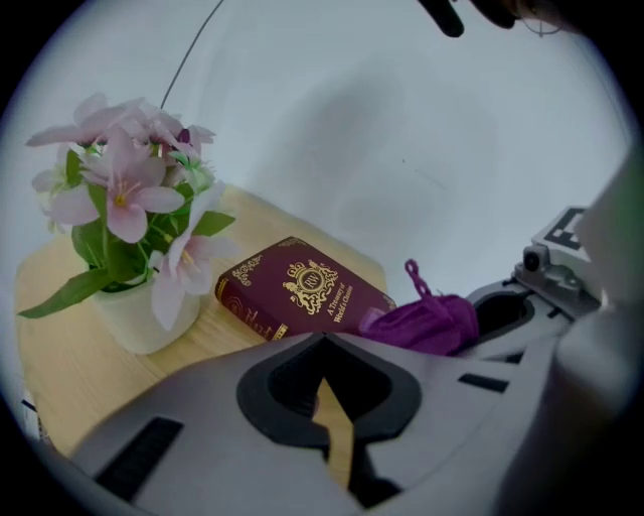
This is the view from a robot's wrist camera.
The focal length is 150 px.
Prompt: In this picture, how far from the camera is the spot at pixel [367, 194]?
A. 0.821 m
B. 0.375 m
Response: B

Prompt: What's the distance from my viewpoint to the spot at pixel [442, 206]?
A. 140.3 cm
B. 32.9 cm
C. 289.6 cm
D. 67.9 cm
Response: B

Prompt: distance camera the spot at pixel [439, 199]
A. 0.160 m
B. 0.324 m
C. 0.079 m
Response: B

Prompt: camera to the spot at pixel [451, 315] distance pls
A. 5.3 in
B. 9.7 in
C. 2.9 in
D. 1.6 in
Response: C

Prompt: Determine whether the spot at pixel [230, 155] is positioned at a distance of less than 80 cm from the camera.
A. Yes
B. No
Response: A

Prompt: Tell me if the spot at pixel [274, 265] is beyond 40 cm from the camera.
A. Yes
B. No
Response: B

